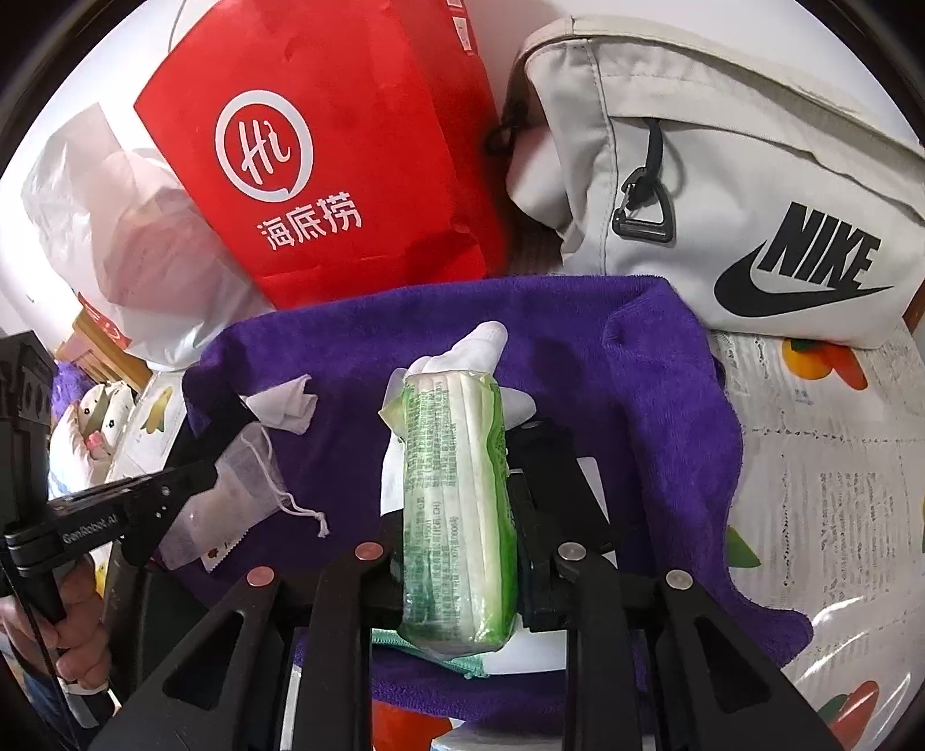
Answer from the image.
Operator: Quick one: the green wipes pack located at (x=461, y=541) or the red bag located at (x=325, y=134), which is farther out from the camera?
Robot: the red bag
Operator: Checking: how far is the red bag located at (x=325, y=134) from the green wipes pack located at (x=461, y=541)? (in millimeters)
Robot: approximately 203 millimeters
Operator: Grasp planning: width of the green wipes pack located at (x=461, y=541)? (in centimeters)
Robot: approximately 2.7 centimeters
